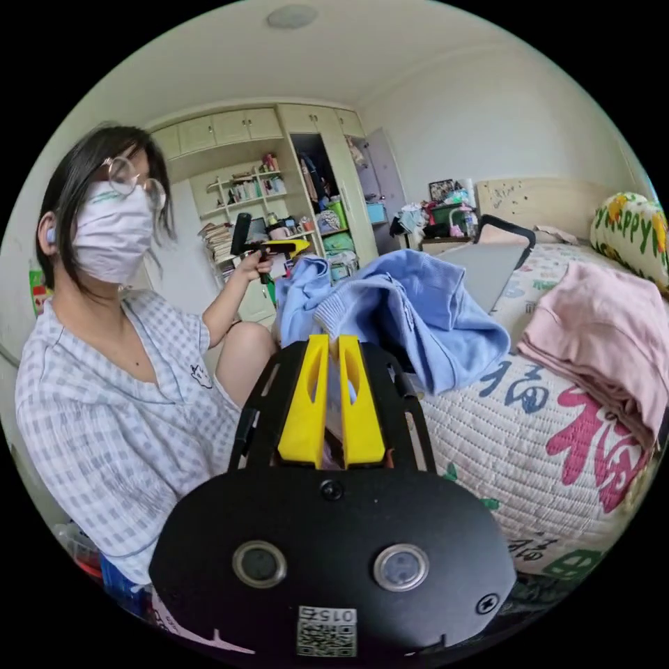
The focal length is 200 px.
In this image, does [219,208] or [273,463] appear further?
[219,208]

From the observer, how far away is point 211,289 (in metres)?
2.196

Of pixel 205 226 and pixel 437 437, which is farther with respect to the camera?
pixel 205 226

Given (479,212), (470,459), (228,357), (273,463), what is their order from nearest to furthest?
(273,463), (470,459), (228,357), (479,212)

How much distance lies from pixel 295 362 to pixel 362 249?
2723 millimetres

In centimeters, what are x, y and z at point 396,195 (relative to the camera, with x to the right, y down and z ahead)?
(86.8, -203.7, 228.6)

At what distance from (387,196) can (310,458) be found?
3.268m

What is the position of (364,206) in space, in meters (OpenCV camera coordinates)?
(0.407, -1.817, 2.336)

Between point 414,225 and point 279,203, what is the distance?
1823 millimetres

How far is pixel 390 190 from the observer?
2.305m

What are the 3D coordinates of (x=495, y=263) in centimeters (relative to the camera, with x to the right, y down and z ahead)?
(64.4, -30.4, 60.0)

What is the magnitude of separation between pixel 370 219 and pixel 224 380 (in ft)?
9.460

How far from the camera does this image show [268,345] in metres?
0.500

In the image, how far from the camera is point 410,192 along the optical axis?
6.947 feet

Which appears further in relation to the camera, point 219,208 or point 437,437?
point 219,208

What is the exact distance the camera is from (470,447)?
16.5cm

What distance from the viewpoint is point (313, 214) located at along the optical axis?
82.39 inches

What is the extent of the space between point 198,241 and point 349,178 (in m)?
2.101

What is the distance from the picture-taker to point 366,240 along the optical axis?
8.176 ft

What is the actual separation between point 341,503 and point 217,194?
3.044 metres

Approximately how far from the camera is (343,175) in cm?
204.9

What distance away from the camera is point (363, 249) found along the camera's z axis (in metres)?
2.509

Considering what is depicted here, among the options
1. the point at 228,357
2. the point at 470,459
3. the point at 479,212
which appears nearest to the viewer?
the point at 470,459
